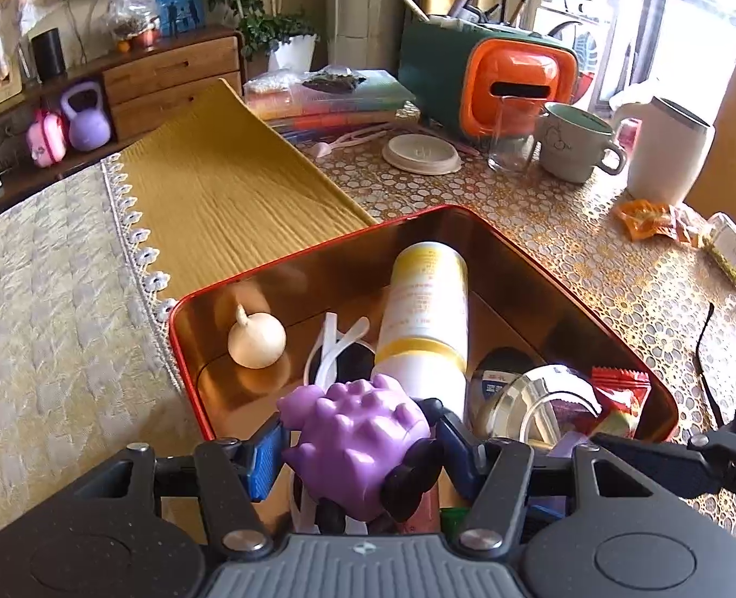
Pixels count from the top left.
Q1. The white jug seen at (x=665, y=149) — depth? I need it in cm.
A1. 34.3

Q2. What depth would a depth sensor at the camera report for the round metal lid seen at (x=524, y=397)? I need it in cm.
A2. 16.2

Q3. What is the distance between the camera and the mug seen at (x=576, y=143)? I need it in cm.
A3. 37.4

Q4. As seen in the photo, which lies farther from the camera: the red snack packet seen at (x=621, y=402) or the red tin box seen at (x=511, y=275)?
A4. red tin box

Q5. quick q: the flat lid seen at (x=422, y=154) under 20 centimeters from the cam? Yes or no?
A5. No

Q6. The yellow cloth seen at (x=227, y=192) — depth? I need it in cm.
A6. 35.6

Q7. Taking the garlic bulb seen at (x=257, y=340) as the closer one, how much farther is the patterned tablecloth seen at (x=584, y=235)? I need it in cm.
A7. 14.2

